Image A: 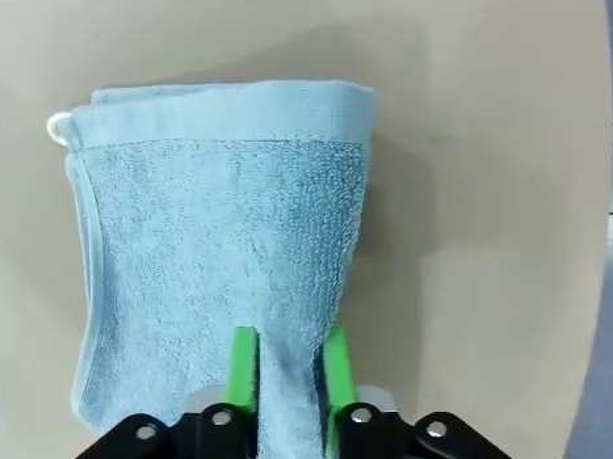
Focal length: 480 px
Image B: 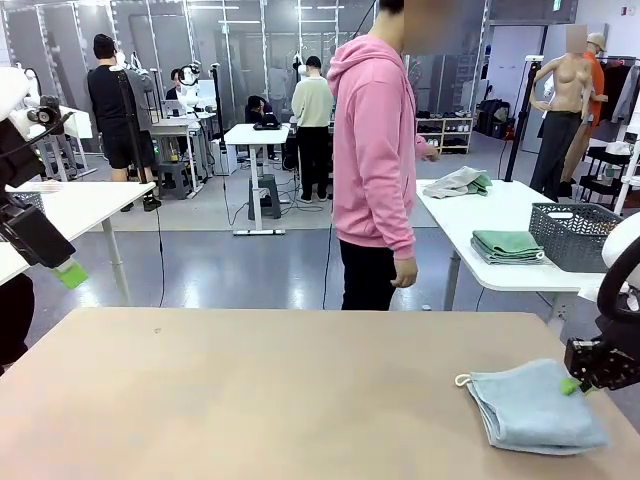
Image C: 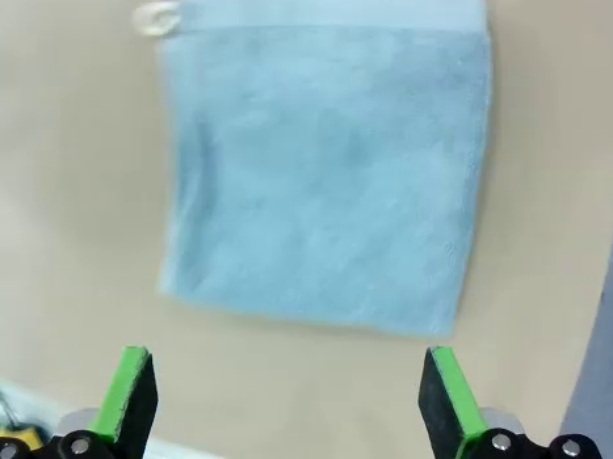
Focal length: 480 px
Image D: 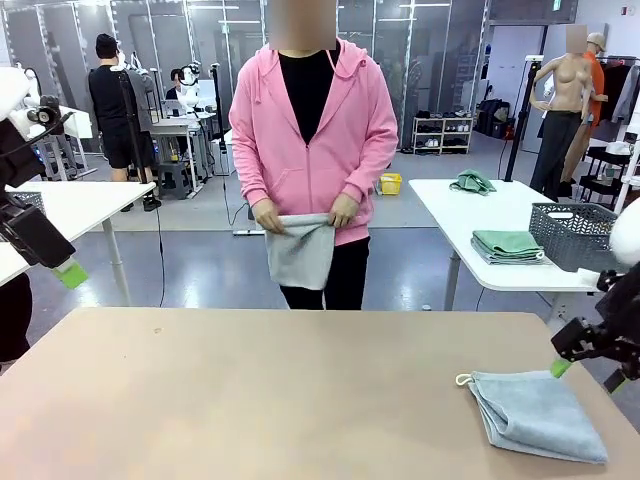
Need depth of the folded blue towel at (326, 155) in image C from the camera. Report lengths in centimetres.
~24.5cm.
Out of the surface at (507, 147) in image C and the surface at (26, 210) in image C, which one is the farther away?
The surface at (26, 210) in image C.
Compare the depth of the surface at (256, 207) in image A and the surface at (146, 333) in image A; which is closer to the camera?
The surface at (256, 207) in image A.
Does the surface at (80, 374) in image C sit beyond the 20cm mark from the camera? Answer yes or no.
Yes.
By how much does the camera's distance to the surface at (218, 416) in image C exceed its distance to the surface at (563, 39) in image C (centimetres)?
~13.0cm.
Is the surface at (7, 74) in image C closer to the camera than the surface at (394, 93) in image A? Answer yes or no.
No.
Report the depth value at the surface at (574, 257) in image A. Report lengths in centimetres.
~18.0cm.
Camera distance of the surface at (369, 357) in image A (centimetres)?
~22.0cm.
